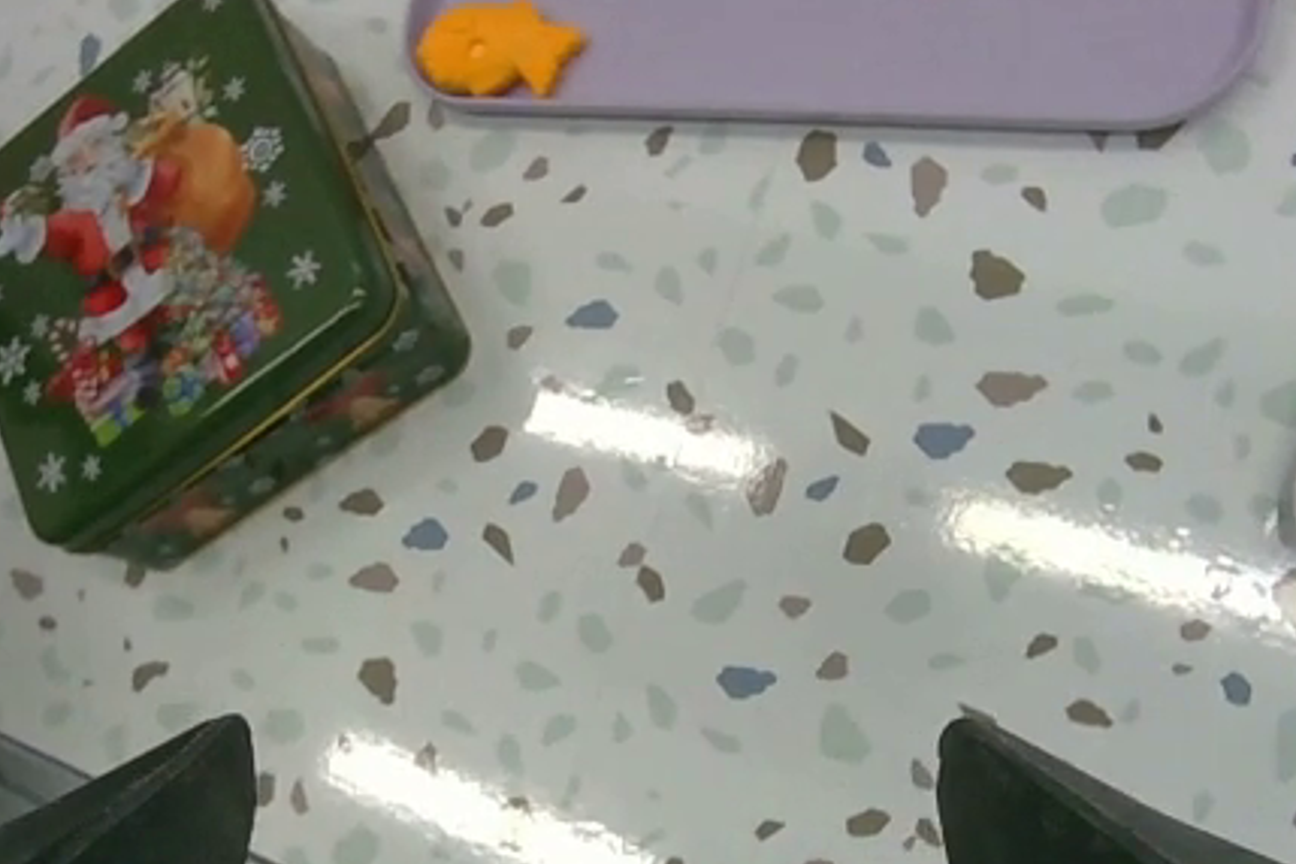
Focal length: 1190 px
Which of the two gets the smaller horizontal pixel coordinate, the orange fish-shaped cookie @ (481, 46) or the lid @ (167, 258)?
the lid
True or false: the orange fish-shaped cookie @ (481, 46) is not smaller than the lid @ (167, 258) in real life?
false
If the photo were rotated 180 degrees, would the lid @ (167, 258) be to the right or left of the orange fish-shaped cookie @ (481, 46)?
right
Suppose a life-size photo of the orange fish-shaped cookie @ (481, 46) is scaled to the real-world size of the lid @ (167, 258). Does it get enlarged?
yes
